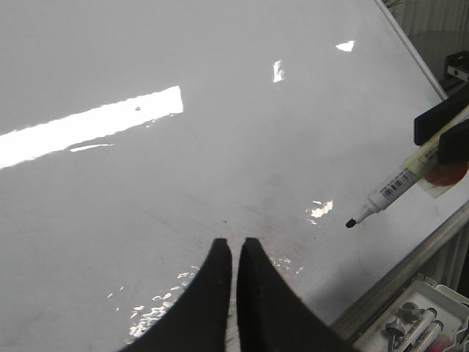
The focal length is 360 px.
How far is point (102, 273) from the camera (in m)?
0.253
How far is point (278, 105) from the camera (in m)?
0.393
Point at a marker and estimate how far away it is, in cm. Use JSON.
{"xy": [422, 161], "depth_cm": 23.6}
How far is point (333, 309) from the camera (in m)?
0.331
